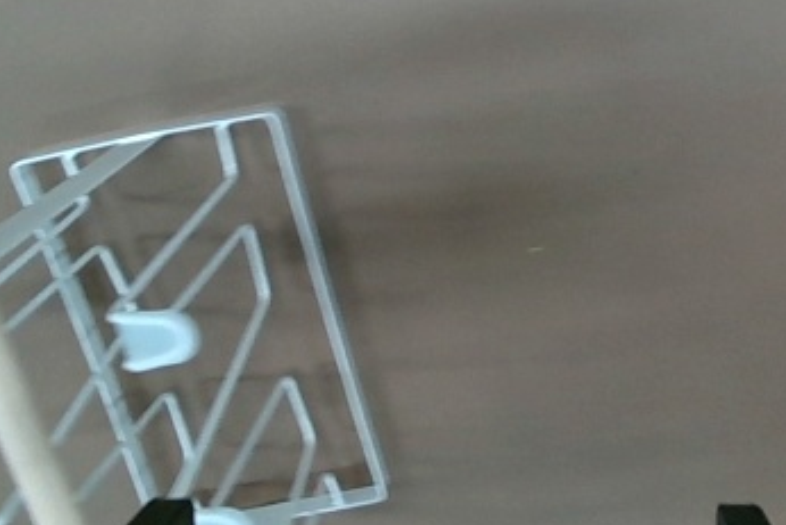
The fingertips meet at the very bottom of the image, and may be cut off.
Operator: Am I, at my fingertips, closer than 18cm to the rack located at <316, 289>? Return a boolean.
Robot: false
